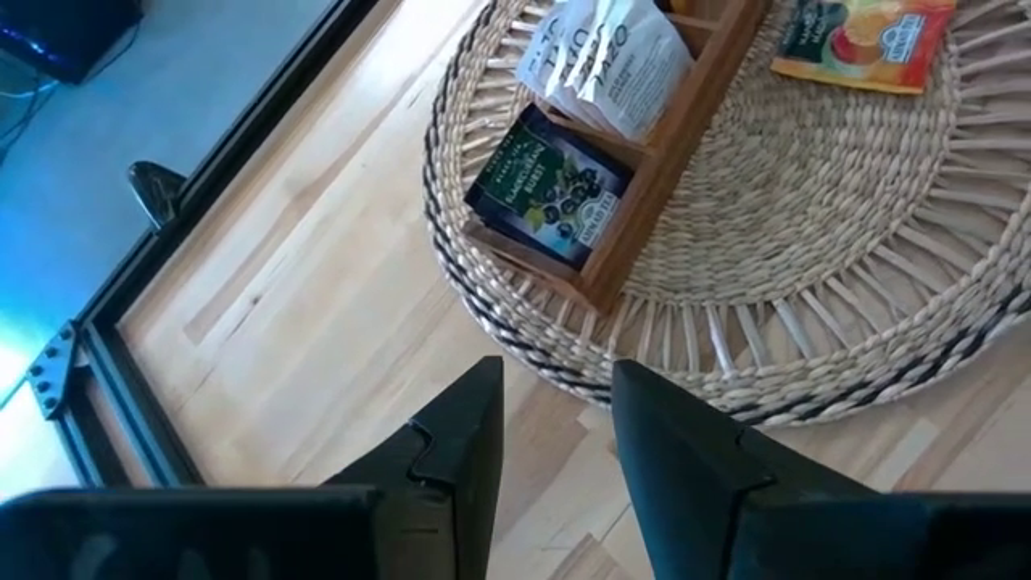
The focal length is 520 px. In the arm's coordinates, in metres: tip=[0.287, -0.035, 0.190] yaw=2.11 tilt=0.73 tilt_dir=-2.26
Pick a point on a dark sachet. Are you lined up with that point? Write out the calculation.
Dark sachet: at (548, 190)
Where the gripper would land, going straight down: (641, 441)
Offset right in the image ≈ -0.036 m
Offset up in the image ≈ 0.127 m
Image right, in the arm's axes = (cos(yaw), sin(yaw)) = (cos(2.11), sin(2.11)) = (-0.513, 0.858)
Image up, in the arm's axes = (-sin(yaw), cos(yaw)) = (-0.858, -0.513)
Move = offset right · image right + offset up · image up = -0.036 · (-0.513, 0.858) + 0.127 · (-0.858, -0.513) = (-0.090, -0.096) m
Goal = tip + move = (0.287, -0.035) + (-0.090, -0.096) = (0.197, -0.131) m
Distance to move = √((-0.090)² + (-0.096)²) = 0.132 m
Lined up (within 0.02 m)? 0.132 ≥ 0.02, so no
